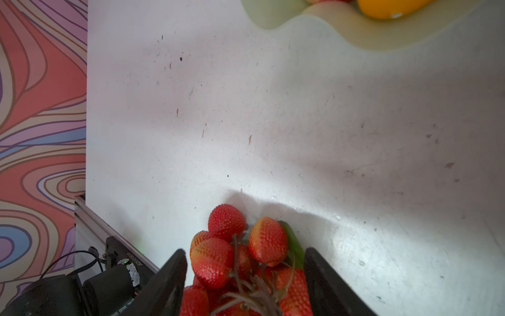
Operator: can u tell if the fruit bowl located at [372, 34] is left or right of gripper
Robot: right
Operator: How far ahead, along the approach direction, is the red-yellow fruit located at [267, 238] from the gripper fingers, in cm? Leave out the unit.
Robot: 4.2
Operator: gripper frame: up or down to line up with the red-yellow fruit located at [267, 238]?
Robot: down
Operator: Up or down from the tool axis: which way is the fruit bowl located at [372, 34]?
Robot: up
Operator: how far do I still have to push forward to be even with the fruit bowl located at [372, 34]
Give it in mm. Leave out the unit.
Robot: 95
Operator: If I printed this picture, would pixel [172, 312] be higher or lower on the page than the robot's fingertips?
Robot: lower
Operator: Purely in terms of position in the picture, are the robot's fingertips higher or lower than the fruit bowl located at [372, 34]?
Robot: lower
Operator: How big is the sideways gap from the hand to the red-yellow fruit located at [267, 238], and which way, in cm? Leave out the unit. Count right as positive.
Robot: 2.1
